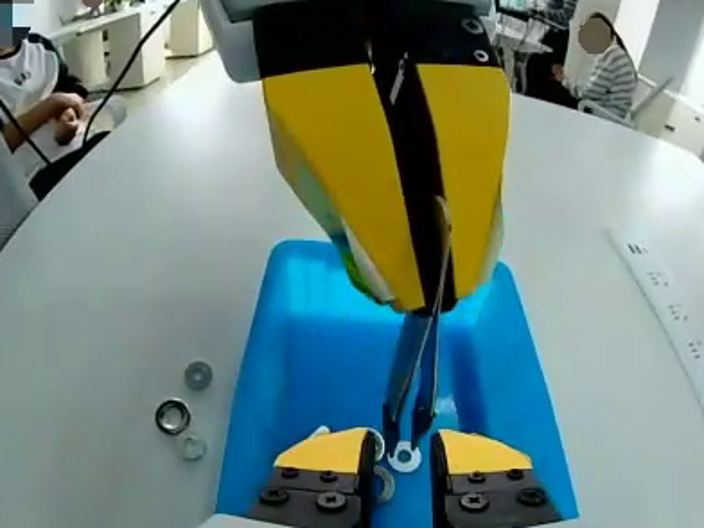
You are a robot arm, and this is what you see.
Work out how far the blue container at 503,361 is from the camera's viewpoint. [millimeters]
169 millimeters from the camera.
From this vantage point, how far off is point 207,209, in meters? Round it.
Close to 0.29 meters.
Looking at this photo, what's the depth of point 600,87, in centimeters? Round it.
149 centimeters.
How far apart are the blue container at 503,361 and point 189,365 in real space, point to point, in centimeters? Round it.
Approximately 16 centimeters.
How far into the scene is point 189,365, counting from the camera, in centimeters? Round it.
19 centimeters or so.
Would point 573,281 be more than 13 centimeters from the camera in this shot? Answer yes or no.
Yes.
